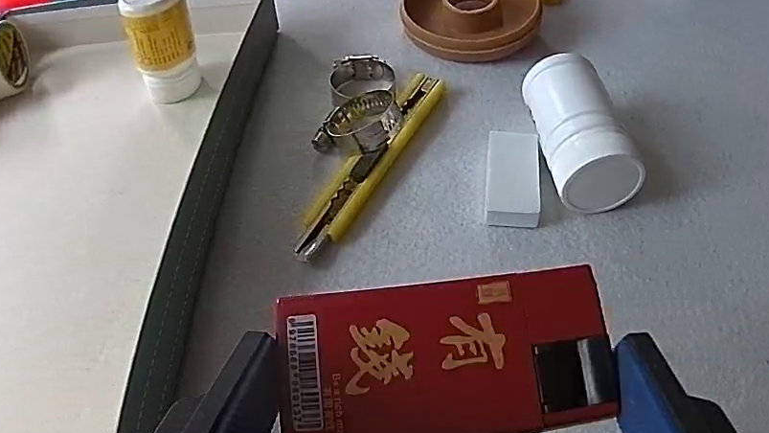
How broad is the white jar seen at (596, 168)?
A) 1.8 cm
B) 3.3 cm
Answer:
B)
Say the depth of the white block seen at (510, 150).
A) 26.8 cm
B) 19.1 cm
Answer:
A)
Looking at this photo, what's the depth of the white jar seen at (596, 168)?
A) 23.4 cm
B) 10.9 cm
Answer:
A)
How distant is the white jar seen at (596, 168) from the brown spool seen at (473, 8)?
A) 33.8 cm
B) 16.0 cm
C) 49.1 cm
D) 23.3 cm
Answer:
B)
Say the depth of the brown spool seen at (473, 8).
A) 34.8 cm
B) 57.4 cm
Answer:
A)
